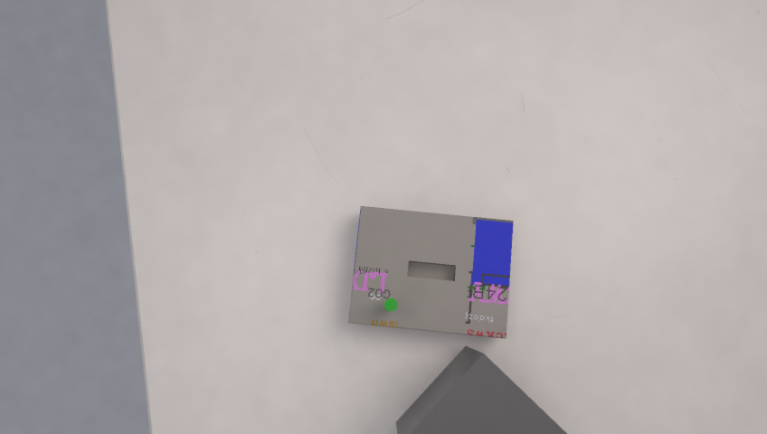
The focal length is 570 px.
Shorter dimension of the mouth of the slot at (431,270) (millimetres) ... 8
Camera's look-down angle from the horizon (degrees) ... 81
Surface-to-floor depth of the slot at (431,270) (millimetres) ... 7
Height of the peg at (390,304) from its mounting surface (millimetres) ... 28
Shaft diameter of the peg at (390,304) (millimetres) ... 6
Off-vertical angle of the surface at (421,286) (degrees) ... 90
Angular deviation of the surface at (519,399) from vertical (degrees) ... 90
